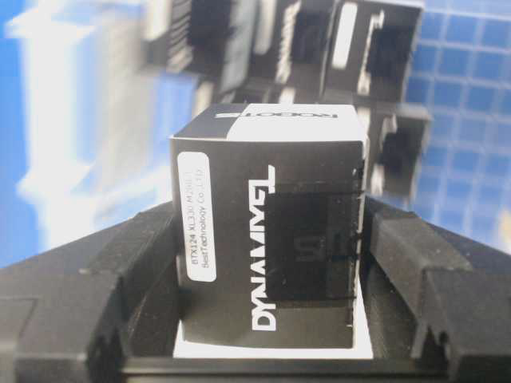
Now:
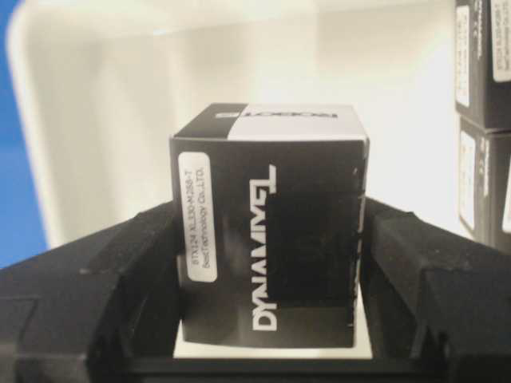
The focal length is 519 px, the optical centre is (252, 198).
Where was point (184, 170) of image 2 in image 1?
moved
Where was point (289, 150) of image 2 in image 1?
moved
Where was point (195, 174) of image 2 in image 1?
moved
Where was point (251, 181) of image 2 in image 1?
moved
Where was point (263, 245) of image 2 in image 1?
moved
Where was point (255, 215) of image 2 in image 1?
moved
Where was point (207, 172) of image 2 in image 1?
moved
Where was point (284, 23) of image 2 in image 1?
hidden
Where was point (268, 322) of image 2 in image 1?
moved
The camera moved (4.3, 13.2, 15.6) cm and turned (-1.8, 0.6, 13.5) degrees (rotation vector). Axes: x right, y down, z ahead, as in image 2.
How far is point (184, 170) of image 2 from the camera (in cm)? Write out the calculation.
Match in image 1: it moved, so can't triangulate
Estimated depth ≈ 12.4 cm
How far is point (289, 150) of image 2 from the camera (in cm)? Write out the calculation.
Match in image 1: it moved, so can't triangulate
Estimated depth ≈ 12.0 cm
